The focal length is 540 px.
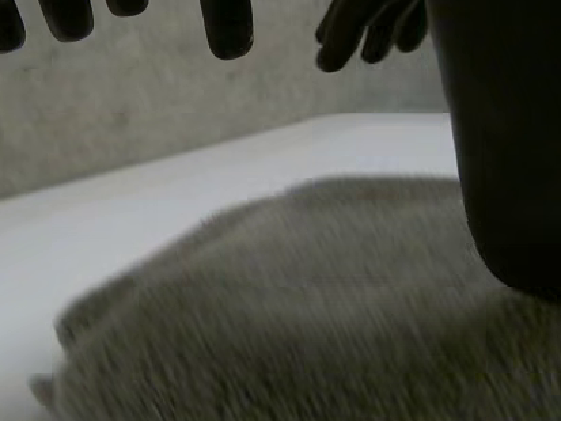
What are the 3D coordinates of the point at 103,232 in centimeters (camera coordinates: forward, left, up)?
(44.4, 15.1, -1.9)

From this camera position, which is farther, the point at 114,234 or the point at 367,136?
the point at 367,136

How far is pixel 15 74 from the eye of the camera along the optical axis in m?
0.616

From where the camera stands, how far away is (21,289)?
34.2 centimetres

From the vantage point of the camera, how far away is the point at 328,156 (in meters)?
0.648

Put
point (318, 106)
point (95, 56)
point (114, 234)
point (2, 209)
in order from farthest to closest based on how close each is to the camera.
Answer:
point (318, 106), point (95, 56), point (2, 209), point (114, 234)

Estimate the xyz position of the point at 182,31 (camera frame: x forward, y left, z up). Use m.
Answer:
(0.761, 0.144, 0.263)

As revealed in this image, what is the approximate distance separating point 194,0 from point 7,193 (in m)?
0.385

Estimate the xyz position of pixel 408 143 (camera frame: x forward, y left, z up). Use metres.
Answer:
(0.686, -0.159, 0.085)

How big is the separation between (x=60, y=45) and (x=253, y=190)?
33.9cm

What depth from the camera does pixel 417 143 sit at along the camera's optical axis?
682 mm

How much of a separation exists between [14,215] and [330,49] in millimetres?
429

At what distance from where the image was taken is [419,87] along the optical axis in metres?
1.151

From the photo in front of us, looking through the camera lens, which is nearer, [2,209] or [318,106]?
[2,209]

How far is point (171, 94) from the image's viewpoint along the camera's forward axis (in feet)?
2.511

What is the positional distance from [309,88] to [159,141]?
31.4 centimetres

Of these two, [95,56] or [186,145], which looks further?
[186,145]

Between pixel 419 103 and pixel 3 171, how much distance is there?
0.848 m

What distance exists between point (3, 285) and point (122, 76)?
432 mm

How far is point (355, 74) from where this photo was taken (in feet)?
3.342

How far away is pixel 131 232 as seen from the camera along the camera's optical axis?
17.13 inches

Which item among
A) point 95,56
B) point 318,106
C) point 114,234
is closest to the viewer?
point 114,234

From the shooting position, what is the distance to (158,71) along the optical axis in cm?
74.6
